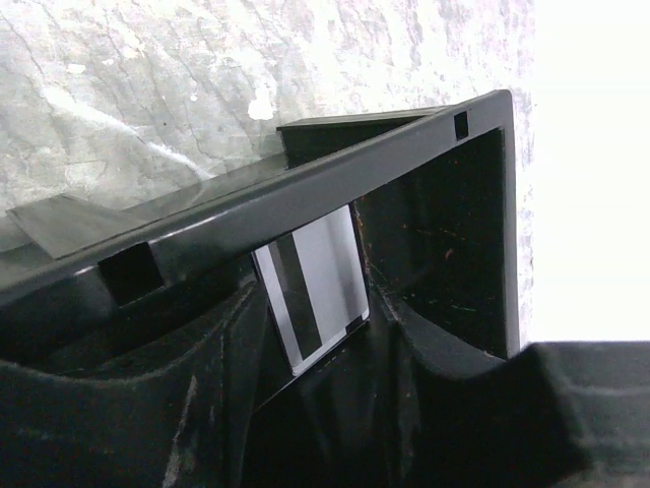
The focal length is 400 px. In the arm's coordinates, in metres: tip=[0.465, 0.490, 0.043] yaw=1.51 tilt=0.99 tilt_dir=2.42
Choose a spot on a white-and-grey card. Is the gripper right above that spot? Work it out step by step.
White-and-grey card: at (310, 290)
Going straight down, the gripper lands at: (284, 274)
Gap right in the image ≈ 0.014 m
Gap up in the image ≈ -0.010 m
Image right, in the arm's axes = (cos(yaw), sin(yaw)) = (cos(1.51), sin(1.51)) = (0.061, 0.998)
Image up, in the arm's axes = (-sin(yaw), cos(yaw)) = (-0.998, 0.061)
Move = gap right × image right + gap up × image up = 0.014 × (0.061, 0.998) + (-0.010) × (-0.998, 0.061) = (0.011, 0.013) m
New position = tip + move = (0.465, 0.490) + (0.011, 0.013) = (0.476, 0.503) m
Length of the move = √(0.011² + 0.013²) = 0.017 m
Lined up (within 0.02 m)? 0.017 < 0.02, so yes
